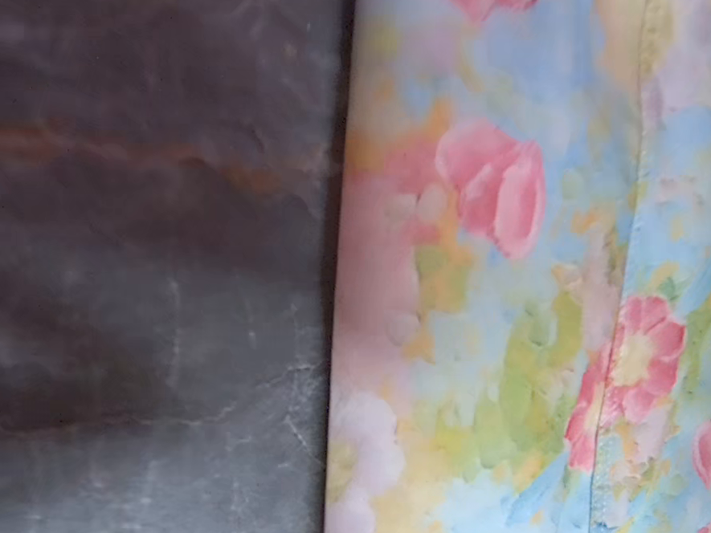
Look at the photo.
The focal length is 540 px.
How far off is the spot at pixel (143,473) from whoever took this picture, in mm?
About 118 mm
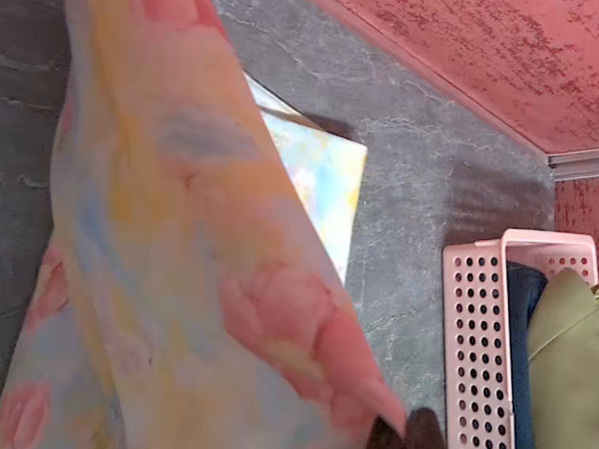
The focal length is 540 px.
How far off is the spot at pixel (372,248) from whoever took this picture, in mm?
About 522 mm
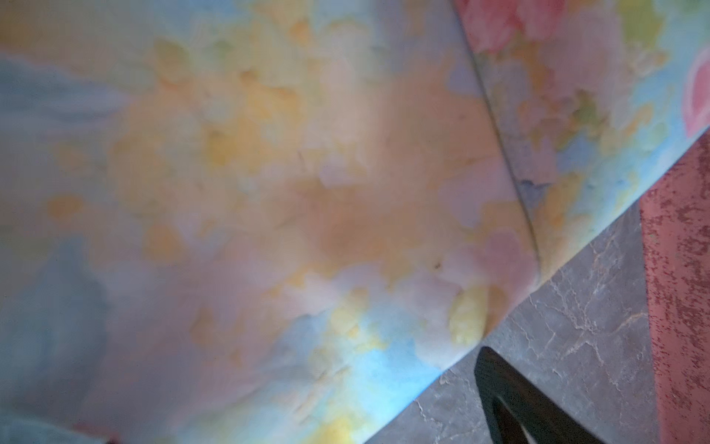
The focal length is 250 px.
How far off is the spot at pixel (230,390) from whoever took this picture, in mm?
About 78 mm
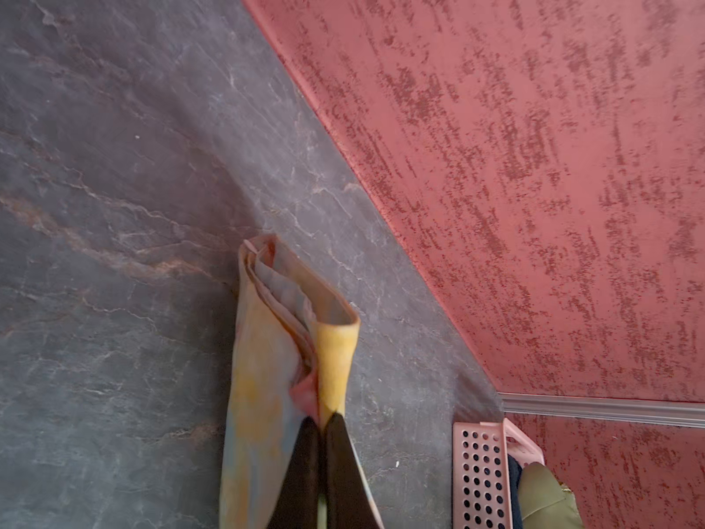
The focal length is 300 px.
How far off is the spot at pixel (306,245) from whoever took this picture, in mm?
About 326 mm
